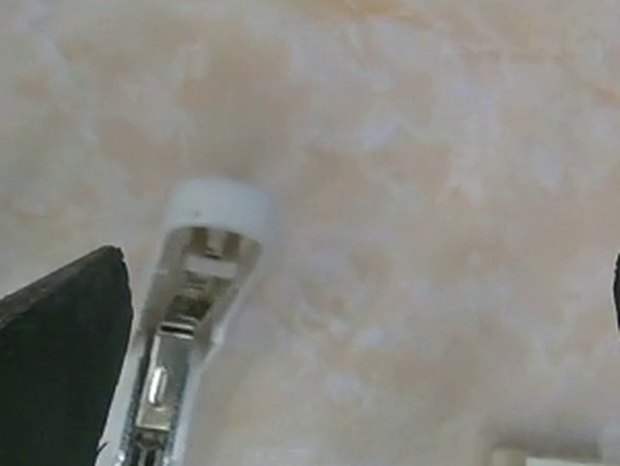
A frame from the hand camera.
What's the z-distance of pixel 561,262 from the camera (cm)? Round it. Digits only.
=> 35
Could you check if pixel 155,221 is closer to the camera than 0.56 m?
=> Yes
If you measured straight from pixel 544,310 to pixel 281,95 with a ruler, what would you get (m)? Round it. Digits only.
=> 0.15
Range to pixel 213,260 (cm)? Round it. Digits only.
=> 22
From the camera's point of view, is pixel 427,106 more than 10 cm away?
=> Yes
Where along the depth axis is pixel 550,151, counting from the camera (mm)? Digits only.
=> 355
